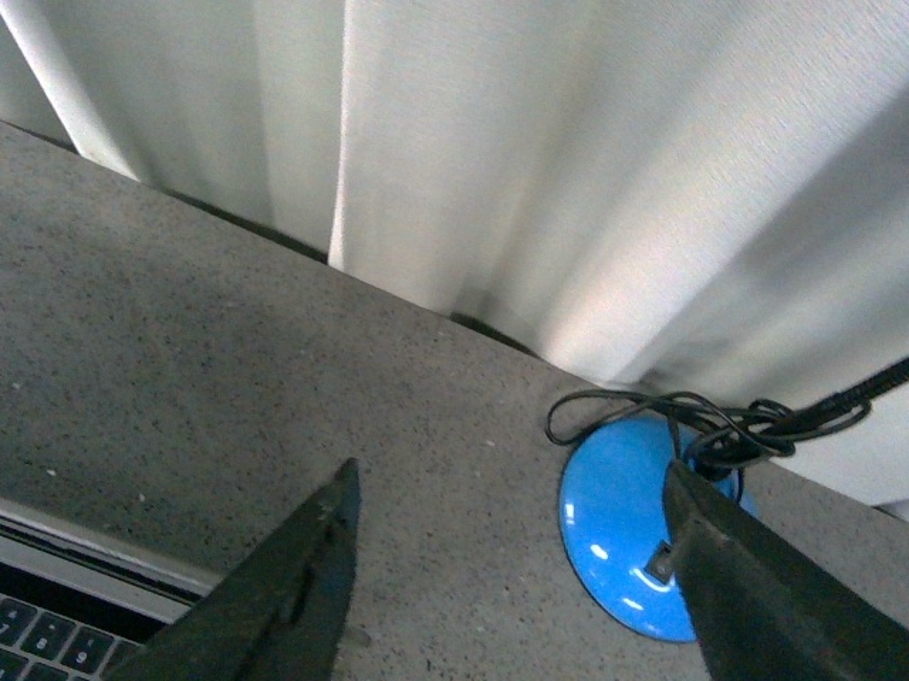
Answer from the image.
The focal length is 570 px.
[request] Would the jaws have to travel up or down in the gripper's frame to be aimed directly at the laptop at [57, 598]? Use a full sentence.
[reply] In the tool frame, the vertical direction toward the laptop at [57, 598] is down.
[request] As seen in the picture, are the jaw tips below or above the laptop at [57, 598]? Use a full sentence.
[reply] The jaw tips appear above the laptop at [57, 598] in the picture.
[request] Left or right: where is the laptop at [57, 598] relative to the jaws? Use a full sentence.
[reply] Compared with the jaws, the laptop at [57, 598] is off to the left.
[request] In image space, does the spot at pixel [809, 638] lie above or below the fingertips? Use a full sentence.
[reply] The spot at pixel [809, 638] appears below the fingertips in the picture.
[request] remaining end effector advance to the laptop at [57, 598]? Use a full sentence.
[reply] Along the tool axis, the laptop at [57, 598] sits beyond the tool tip by 9.4 centimetres.
